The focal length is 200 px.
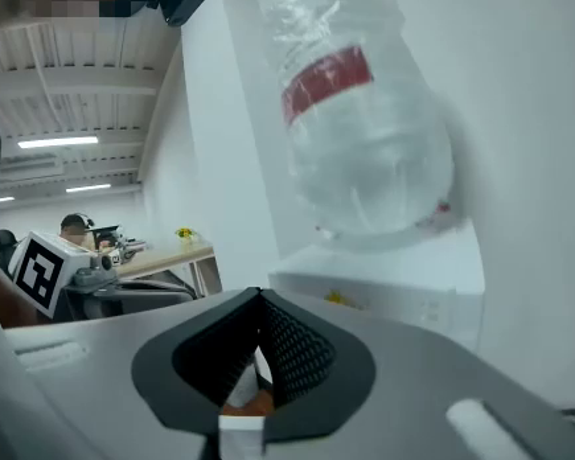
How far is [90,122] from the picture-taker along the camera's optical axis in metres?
2.142

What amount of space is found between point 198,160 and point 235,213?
0.431 meters

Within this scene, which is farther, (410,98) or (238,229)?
(238,229)

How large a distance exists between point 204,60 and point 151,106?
9.458ft

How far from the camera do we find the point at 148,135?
2714 mm

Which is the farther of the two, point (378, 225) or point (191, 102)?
point (191, 102)

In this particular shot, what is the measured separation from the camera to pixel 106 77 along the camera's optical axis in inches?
52.15

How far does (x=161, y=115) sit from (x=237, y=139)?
2493 millimetres

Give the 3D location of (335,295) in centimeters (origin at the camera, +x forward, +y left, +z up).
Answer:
(25.7, -6.1, -8.5)

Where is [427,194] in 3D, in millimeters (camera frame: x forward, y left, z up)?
(231, -182, 38)

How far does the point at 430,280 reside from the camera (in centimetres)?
18.3

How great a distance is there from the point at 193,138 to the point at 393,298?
3.695ft

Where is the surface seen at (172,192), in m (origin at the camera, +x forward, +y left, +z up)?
(2.326, 1.517, 0.460)

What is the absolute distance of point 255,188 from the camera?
0.642 m

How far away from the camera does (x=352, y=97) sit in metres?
0.201

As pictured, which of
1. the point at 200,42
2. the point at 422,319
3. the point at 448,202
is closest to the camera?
the point at 422,319

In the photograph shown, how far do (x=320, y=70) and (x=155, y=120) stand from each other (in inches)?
130.29

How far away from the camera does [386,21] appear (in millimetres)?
167

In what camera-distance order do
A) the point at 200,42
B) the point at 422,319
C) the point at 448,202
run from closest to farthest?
the point at 422,319 < the point at 448,202 < the point at 200,42

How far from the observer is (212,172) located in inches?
33.60

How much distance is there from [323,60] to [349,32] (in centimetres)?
5.1

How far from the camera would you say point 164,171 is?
2.459 meters

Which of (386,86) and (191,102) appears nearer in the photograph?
(386,86)
